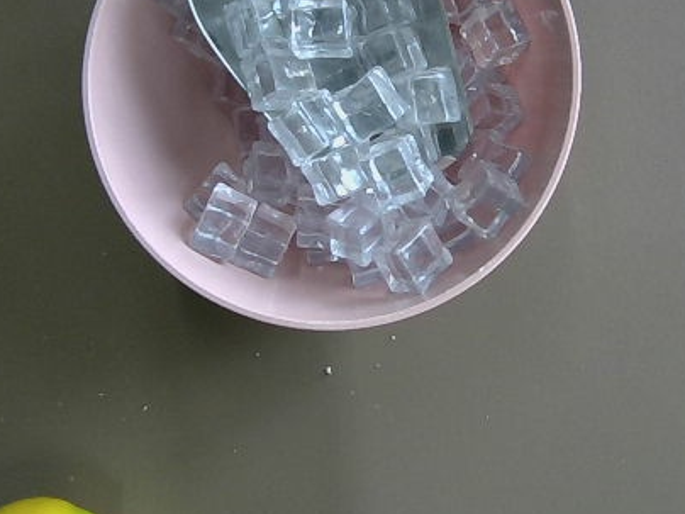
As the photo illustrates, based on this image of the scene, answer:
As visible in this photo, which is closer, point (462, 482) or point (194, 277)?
point (194, 277)

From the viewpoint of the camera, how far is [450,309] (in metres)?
0.400

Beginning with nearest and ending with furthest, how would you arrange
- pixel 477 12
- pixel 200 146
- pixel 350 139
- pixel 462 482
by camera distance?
pixel 350 139 → pixel 477 12 → pixel 200 146 → pixel 462 482

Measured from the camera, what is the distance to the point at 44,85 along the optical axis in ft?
1.375

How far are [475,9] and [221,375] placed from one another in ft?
0.732

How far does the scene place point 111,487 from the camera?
1.392 feet

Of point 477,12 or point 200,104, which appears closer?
point 477,12

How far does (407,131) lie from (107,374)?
216 mm

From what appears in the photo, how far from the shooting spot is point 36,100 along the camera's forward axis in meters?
0.420

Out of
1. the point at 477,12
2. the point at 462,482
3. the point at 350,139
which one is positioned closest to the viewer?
the point at 350,139

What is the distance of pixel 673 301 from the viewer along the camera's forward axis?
0.386 m

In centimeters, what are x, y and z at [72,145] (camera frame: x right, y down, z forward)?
(-14.3, -5.9, 41.9)

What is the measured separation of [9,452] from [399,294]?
0.784ft

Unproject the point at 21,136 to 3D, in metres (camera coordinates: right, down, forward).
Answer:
(-0.170, -0.064, 0.422)

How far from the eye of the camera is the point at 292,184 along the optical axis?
0.350 m

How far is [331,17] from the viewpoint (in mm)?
306

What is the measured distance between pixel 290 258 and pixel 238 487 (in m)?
0.133

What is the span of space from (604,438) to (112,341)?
25.6 centimetres

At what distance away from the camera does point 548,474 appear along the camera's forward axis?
0.397 metres

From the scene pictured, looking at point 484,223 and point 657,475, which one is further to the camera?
point 657,475

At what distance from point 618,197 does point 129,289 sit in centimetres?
25.6

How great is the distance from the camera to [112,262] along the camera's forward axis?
16.50 inches

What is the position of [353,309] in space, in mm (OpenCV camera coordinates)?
(5, 21, 324)
